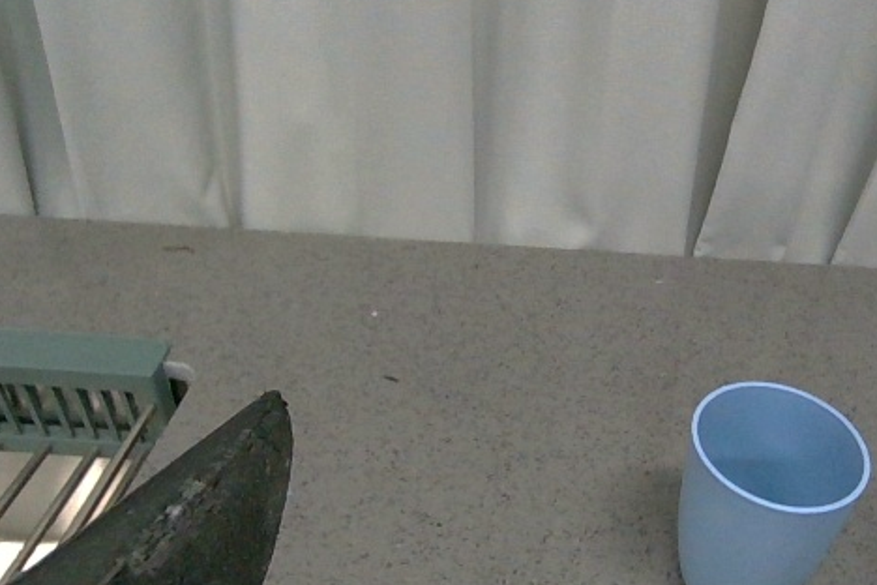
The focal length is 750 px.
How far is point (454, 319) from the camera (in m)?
0.570
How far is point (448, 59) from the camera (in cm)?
56.9
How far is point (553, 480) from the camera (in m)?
0.444
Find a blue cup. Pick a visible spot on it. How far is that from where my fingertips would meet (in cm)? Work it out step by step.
Where the fingertips would meet: at (602, 420), depth: about 10.2 cm
Blue cup: at (776, 477), depth: about 38.5 cm
Forward = object depth - fingertip depth = 38.5 - 10.2 = 28.3 cm
Right of the fingertips: about 11.9 cm
Down from the fingertips: about 8.1 cm
Distance = sqrt(forward^2 + right^2 + down^2) = sqrt(28.3^2 + 11.9^2 + 8.1^2) = 31.8 cm
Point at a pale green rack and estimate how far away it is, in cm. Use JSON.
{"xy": [47, 420], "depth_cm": 50.2}
